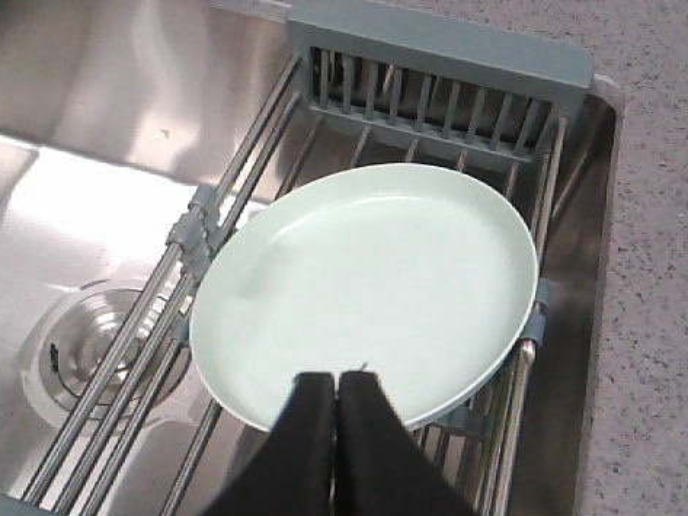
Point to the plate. <368, 284>
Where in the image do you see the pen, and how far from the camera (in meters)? No pen in view
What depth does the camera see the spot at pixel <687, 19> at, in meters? 0.480 m
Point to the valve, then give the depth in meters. Valve not found
